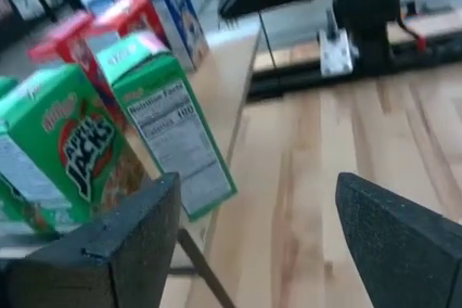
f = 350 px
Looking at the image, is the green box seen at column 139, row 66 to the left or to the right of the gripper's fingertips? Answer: left
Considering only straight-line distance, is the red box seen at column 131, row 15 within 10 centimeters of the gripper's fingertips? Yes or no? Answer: no
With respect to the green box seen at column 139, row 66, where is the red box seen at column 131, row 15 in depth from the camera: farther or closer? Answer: farther
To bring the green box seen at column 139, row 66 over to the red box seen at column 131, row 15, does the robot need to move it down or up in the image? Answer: up
